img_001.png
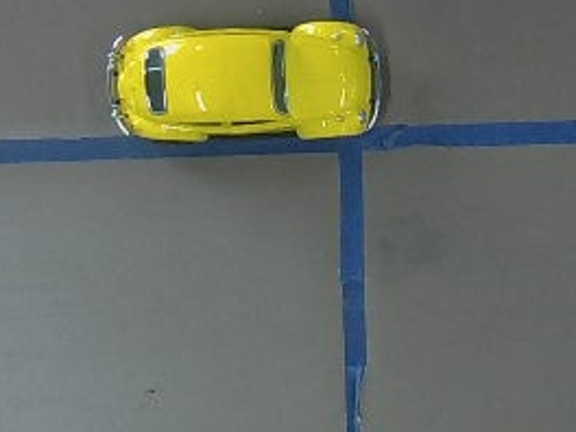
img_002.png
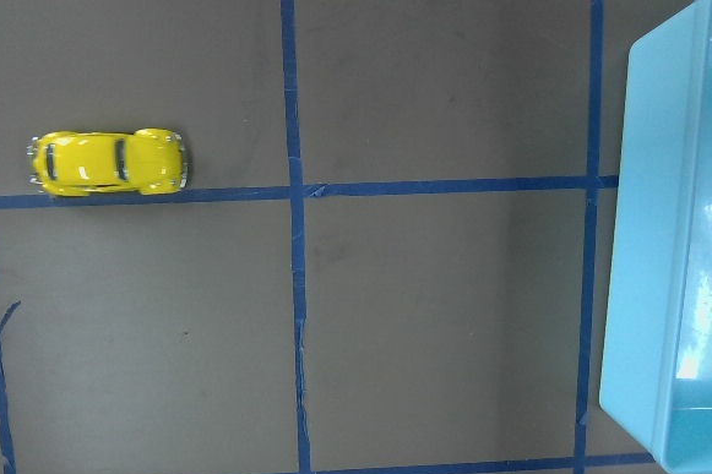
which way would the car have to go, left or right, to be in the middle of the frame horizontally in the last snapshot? Right.
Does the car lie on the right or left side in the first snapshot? Left.
